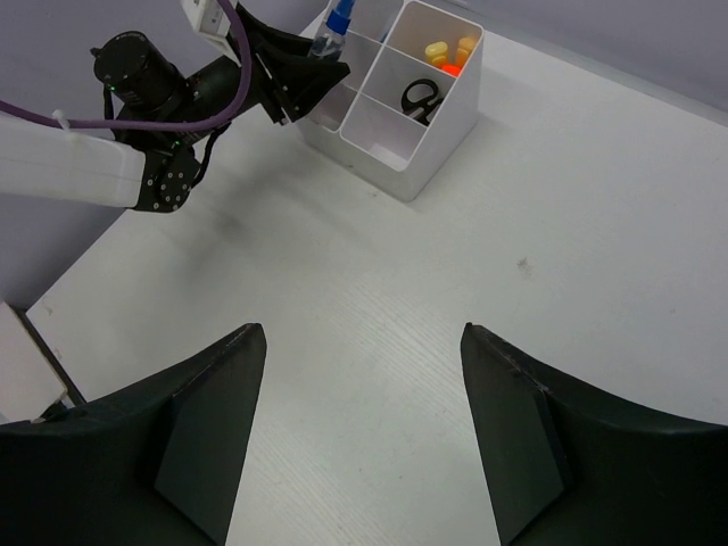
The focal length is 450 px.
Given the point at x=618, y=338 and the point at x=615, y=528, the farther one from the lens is the point at x=618, y=338.
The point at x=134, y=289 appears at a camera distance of 577 millimetres.
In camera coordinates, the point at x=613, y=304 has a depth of 435 millimetres.
